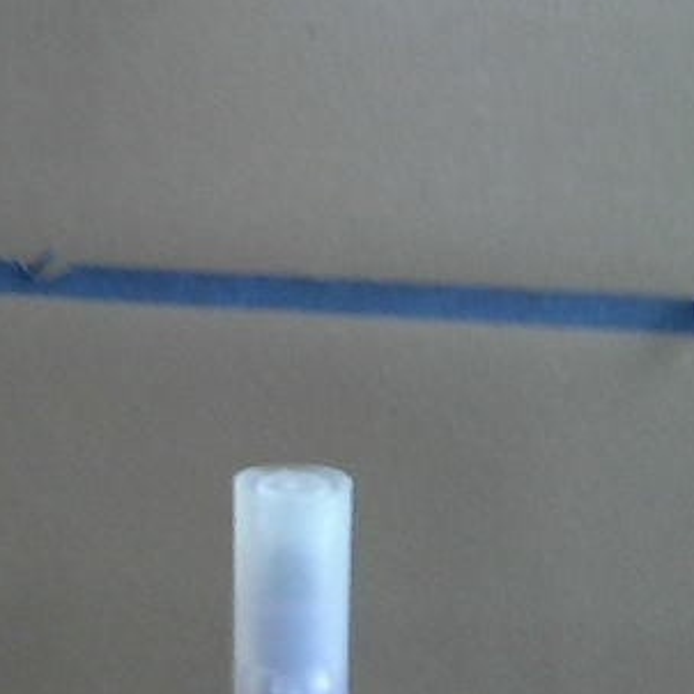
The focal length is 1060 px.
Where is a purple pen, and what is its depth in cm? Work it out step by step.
Pixel: (295, 511)
Edges: (235, 664), (345, 664)
Size in the image = 345 - 235 = 110 px
Actual size ≈ 1.5 cm
Depth = focal length × actual size / size in the image = 1060 × 1.5 / 110 = 14.5 cm
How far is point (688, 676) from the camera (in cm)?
26.7
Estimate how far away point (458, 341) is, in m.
0.28
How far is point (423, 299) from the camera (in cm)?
28.8
